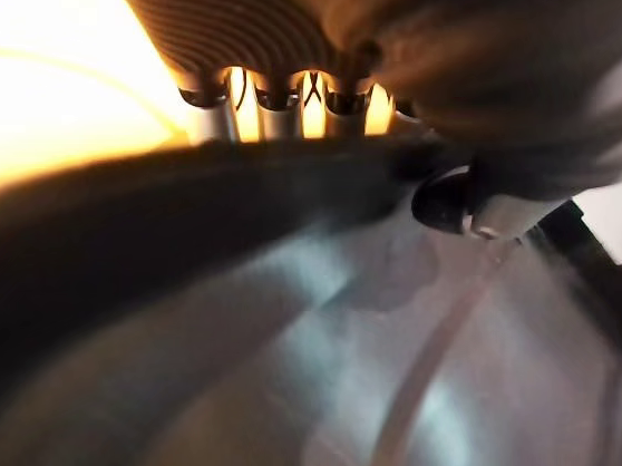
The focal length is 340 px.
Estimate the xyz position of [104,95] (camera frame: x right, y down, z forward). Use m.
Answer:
(-0.083, -0.055, 0.138)

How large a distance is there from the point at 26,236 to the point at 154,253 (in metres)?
0.033

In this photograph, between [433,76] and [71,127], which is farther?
[71,127]

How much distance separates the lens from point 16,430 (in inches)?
4.47

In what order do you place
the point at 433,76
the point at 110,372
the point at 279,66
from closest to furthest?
the point at 433,76 < the point at 279,66 < the point at 110,372

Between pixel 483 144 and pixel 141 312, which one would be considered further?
pixel 141 312

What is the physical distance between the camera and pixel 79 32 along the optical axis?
0.468 feet

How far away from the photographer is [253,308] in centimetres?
13.9

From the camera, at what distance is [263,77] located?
0.304ft

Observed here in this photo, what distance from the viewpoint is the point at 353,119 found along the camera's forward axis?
0.400 feet

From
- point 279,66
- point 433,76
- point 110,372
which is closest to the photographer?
point 433,76

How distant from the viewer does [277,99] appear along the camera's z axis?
0.104 meters

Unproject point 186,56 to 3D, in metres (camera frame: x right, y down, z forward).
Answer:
(-0.031, -0.045, 0.086)

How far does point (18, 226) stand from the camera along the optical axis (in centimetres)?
9.1

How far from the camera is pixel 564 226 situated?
241 millimetres

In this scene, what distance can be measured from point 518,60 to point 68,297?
13.0 cm

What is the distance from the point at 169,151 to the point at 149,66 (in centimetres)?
6.0

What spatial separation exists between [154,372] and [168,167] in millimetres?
76

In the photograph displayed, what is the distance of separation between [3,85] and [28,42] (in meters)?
0.019

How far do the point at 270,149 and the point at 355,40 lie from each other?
0.058 meters

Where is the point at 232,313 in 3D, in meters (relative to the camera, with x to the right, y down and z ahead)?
(-0.032, 0.033, 0.137)

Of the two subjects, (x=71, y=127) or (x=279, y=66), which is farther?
(x=71, y=127)

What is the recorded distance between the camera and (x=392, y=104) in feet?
0.442
